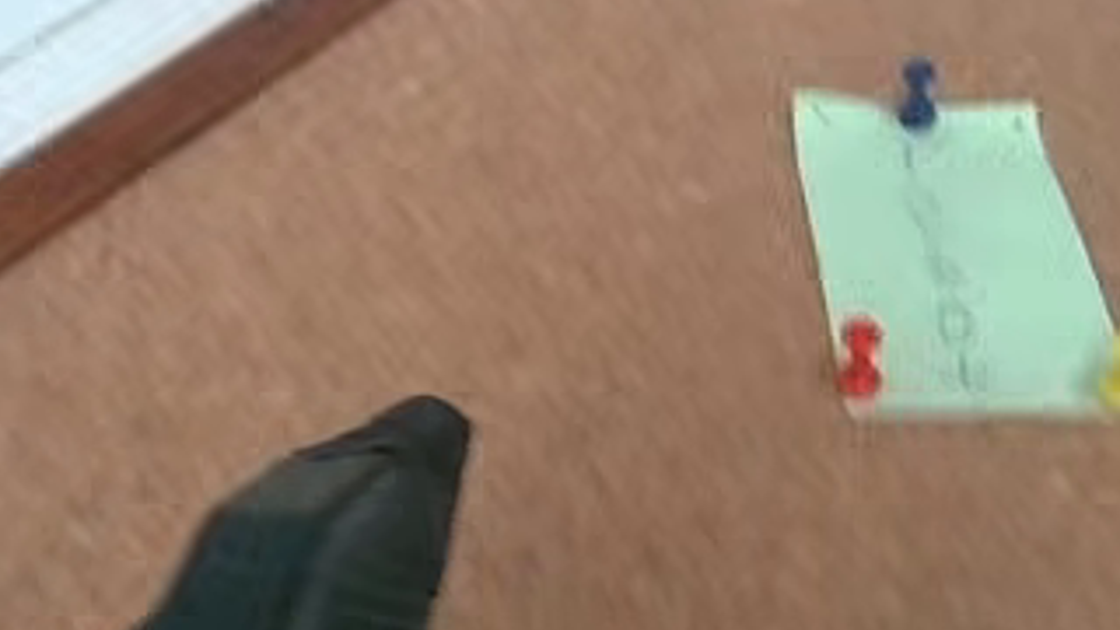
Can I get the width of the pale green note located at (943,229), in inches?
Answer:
Around 2.0 in.
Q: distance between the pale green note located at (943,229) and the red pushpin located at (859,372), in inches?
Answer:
Around 1.7 in.
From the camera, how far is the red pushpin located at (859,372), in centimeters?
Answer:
Around 22.7 cm.
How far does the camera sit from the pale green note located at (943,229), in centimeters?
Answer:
Around 25.6 cm.
